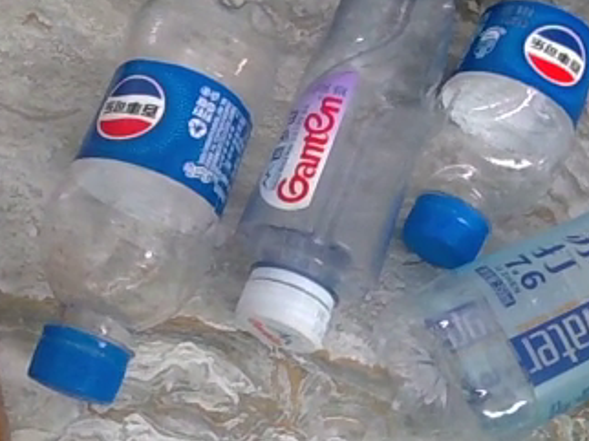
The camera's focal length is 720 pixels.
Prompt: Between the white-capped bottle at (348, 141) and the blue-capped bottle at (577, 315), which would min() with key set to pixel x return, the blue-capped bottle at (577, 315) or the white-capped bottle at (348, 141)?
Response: the white-capped bottle

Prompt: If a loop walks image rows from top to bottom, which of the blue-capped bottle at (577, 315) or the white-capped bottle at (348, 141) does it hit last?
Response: the blue-capped bottle

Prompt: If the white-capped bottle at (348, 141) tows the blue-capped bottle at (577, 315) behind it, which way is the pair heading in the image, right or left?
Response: left

